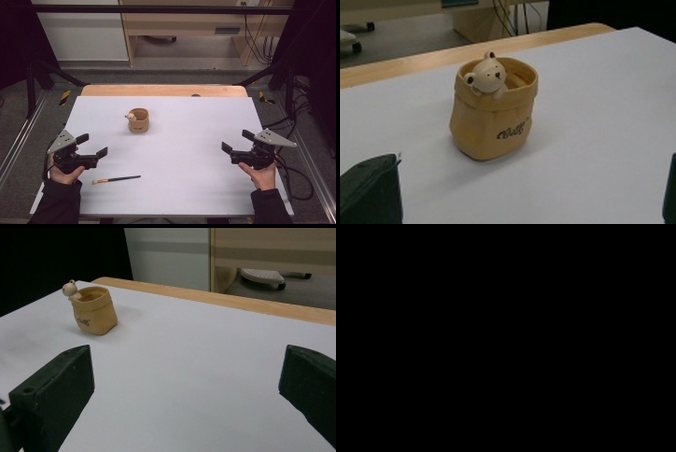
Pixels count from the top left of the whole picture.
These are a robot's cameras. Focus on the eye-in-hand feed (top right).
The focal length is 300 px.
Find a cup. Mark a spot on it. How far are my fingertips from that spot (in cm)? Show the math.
Where the fingertips would meet: pixel (527, 169), depth ≈ 11.4 cm
Cup: pixel (493, 110), depth ≈ 26.0 cm
Forward = object depth - fingertip depth = 26.0 - 11.4 = 14.6 cm
Right of the fingertips ≈ -1.7 cm
Down from the fingertips ≈ -4.2 cm
Distance = √(forward² + right² + down²) = √(14.6² + (-1.7)² + (-4.2)²) = 15.3 cm
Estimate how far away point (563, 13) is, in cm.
155.2
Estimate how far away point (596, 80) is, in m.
0.450
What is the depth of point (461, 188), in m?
0.269
